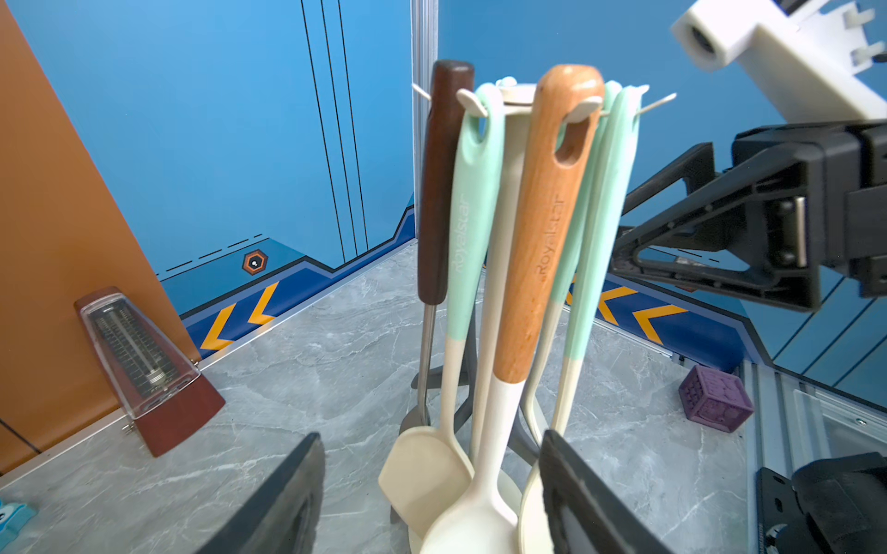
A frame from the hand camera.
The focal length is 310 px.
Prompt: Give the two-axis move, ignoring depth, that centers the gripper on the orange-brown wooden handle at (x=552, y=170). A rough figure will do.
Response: Right by 0.04 meters, up by 0.07 meters

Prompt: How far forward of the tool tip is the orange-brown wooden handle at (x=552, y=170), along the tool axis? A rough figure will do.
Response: Around 0.05 meters

